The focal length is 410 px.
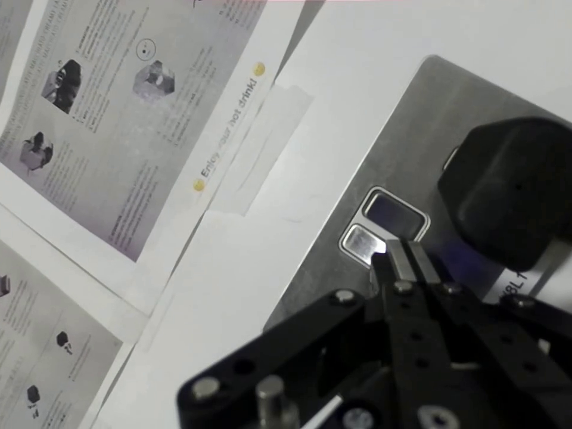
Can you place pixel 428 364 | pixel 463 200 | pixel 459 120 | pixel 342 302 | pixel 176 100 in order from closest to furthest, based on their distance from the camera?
pixel 428 364
pixel 342 302
pixel 463 200
pixel 459 120
pixel 176 100

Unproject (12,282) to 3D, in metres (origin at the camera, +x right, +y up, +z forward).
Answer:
(-0.162, -0.040, 0.254)

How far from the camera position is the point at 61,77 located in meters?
0.23

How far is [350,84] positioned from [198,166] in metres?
0.08

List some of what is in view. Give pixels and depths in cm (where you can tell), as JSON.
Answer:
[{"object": "switches", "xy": [386, 220], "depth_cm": 17.5}, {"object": "label", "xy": [516, 285]}, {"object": "plug", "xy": [522, 184], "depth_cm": 13.2}]

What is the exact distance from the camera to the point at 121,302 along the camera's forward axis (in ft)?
0.74

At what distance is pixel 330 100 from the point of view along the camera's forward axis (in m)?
0.18

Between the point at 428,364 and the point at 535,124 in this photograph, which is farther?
the point at 535,124

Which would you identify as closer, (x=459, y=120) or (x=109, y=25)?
(x=459, y=120)

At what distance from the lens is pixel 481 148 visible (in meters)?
0.14

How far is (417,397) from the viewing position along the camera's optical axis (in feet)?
0.23

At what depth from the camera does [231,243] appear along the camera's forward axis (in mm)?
202

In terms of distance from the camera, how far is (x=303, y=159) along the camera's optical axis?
0.614 feet

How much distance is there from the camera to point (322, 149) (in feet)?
0.60

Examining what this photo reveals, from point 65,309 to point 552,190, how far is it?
0.814 ft

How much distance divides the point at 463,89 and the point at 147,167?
15.5 cm

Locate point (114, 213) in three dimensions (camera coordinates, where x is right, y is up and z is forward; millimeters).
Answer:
(-91, 1, 224)

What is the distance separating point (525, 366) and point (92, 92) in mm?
230
